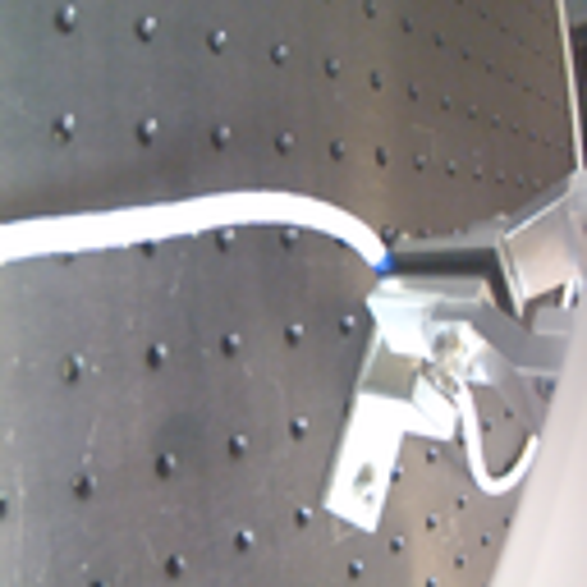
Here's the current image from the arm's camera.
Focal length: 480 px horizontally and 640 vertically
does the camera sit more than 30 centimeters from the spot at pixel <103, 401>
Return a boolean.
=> false
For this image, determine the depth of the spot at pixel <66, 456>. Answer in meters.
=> 0.118
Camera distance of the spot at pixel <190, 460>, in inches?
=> 5.5
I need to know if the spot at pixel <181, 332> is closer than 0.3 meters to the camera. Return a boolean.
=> true
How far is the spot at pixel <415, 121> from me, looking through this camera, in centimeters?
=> 20.5
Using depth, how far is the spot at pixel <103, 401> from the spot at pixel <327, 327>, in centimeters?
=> 8.2
